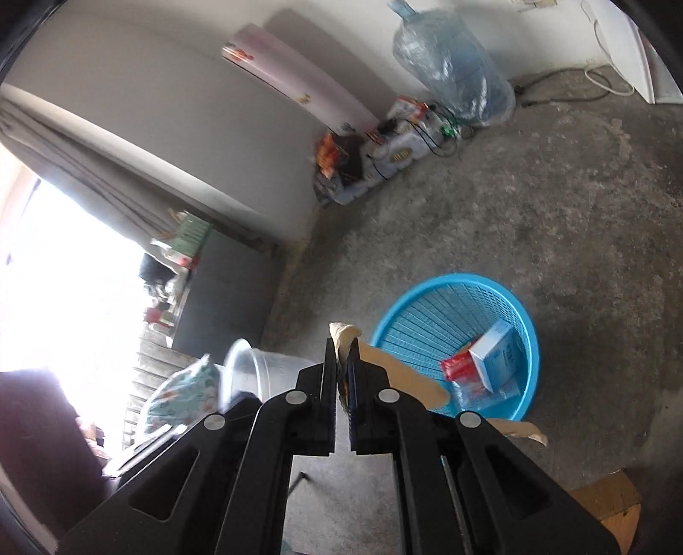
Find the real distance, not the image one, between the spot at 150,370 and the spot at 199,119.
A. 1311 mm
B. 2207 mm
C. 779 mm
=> B
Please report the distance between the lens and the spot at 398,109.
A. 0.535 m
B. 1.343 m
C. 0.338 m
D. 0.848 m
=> D
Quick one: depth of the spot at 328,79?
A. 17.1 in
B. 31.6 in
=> B
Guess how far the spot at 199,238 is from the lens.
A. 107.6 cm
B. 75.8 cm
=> A
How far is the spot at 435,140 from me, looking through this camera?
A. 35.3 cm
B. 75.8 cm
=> B
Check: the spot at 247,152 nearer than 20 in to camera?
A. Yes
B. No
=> B
